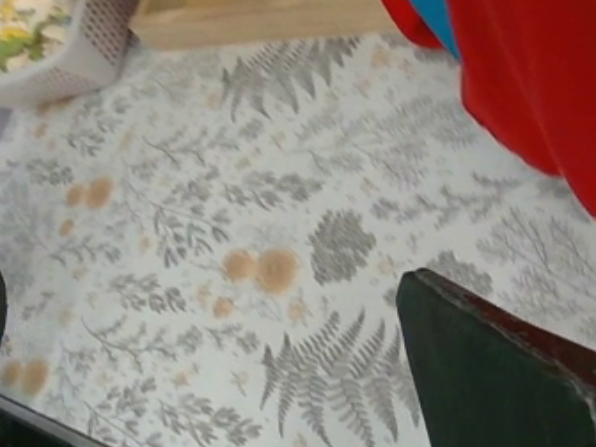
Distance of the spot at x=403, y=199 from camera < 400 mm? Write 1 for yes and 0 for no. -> 0
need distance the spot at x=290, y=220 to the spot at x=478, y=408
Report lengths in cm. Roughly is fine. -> The distance is about 49 cm.
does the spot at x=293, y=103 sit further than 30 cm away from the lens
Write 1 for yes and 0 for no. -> 1
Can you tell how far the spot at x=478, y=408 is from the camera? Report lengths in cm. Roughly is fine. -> The camera is 11 cm from the spot at x=478, y=408.
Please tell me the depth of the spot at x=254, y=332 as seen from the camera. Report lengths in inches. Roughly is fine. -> About 23 in.
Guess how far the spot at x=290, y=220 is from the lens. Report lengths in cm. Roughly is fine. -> The depth is 60 cm.
